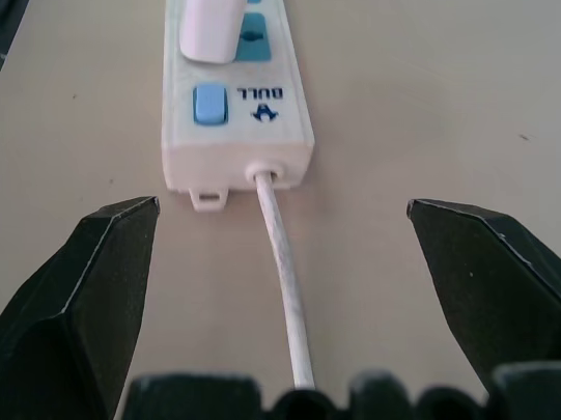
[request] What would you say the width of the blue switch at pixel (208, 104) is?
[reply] A gripper closing on the blue switch at pixel (208, 104) needs an opening of about 1.2 cm.
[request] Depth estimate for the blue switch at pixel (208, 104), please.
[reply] The blue switch at pixel (208, 104) lies at roughly 15.4 cm from the camera.
